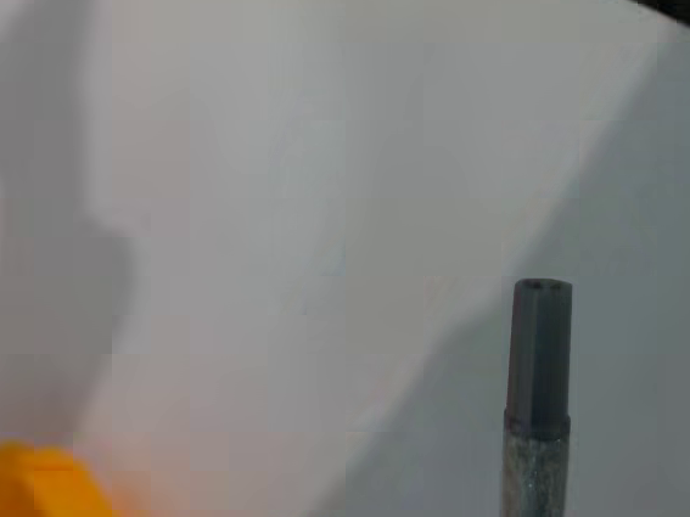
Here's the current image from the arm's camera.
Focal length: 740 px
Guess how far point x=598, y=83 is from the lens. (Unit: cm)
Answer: 28.5
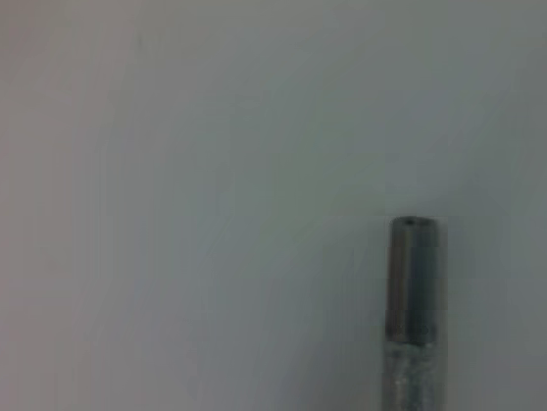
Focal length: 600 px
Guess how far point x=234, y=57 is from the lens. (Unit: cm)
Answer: 16.3
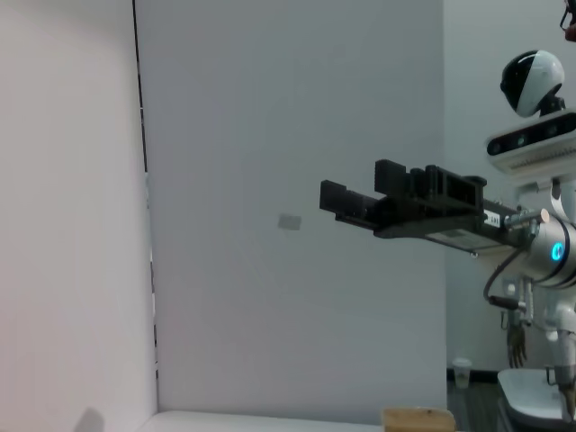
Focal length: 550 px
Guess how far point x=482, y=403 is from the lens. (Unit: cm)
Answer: 197.2
